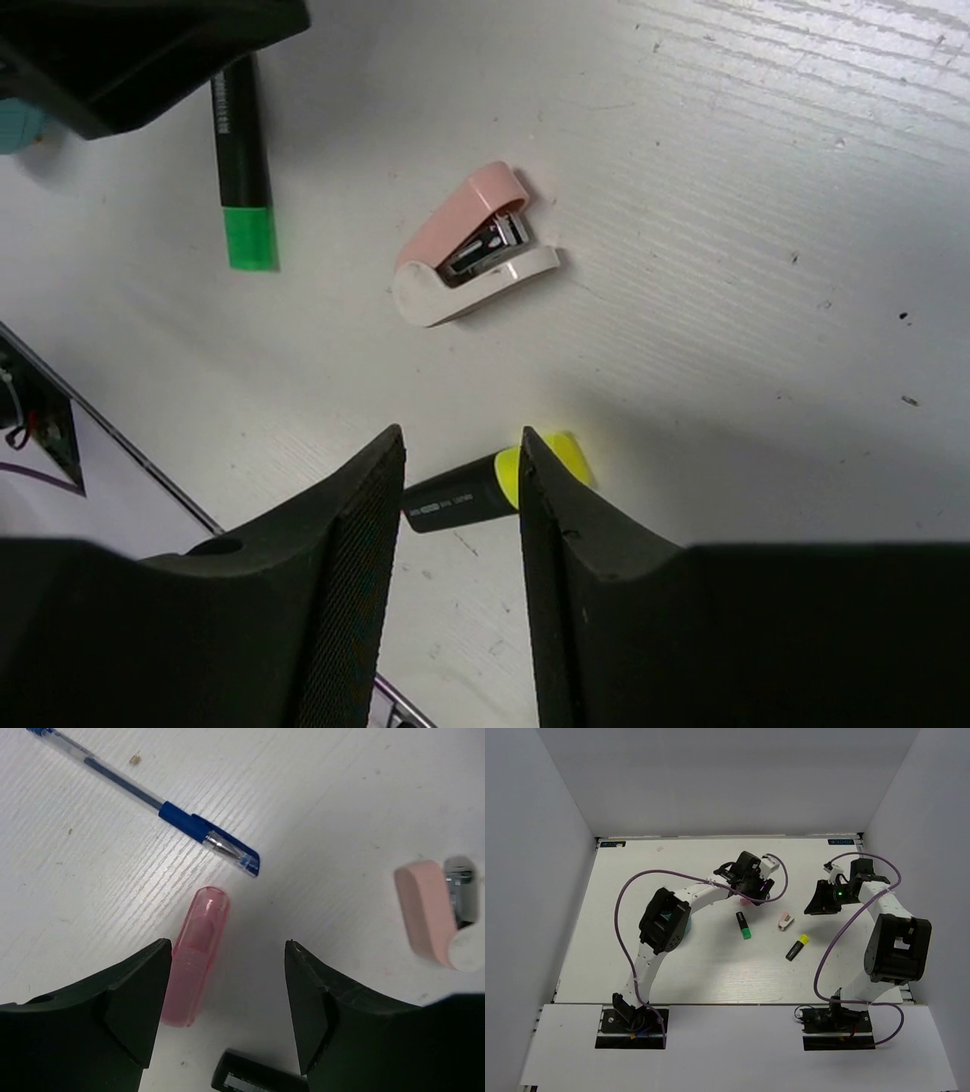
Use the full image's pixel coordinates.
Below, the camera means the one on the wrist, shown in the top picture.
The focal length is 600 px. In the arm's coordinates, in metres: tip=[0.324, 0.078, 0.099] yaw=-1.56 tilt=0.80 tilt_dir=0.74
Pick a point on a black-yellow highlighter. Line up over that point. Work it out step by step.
Black-yellow highlighter: at (470, 493)
Going straight down, the gripper lands at: (605, 356)
Error right in the image ≈ -0.053 m
Error up in the image ≈ -0.068 m
Image right, in the arm's axes = (cos(yaw), sin(yaw)) = (cos(-1.56), sin(-1.56)) = (0.011, -1.000)
Image up, in the arm's axes = (-sin(yaw), cos(yaw)) = (1.000, 0.011)
Move = error right × image right + error up × image up = -0.053 × (0.011, -1.000) + (-0.068) × (1.000, 0.011) = (-0.069, 0.052) m
New position = tip + move = (0.324, 0.078) + (-0.069, 0.052) = (0.255, 0.130) m
Distance to move = √((-0.069)² + 0.052²) = 0.086 m
Lined up to begin with (within 0.02 m)? 0.086 ≥ 0.02, so no
